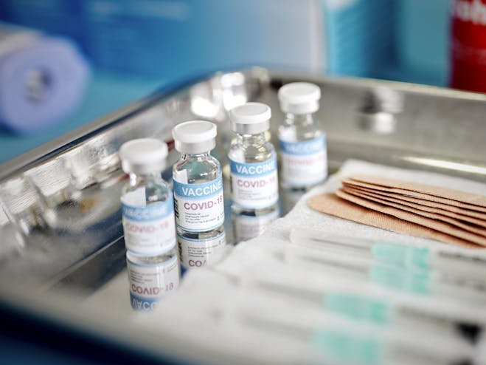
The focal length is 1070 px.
Query: What's the distance from my viewpoint to the white vial cap located at (143, 156) (centimetres)?
Result: 31.6
Query: What's the distance from my viewpoint to the stack of bandages (centimetres)?
Result: 34.4
Query: What's the distance from my viewpoint to the spot at (257, 188) (centimetres)?
Result: 35.3
Query: What's the distance from my viewpoint to the spot at (380, 266) (centimetres)?
Result: 31.7
Query: What's the distance from my viewpoint to the spot at (251, 291) (centimetres)?
Result: 30.9
Query: What's the distance from my viewpoint to the spot at (363, 216) (centimetres)?
Result: 34.8
Query: Straight-line distance, the white vial cap located at (143, 156) to the stack of bandages located at (428, 210) (centimetres)?
Result: 9.4
Query: Could you tell me how far apart the spot at (380, 266) and the spot at (251, 291) really are (centimetres)?
Result: 4.0
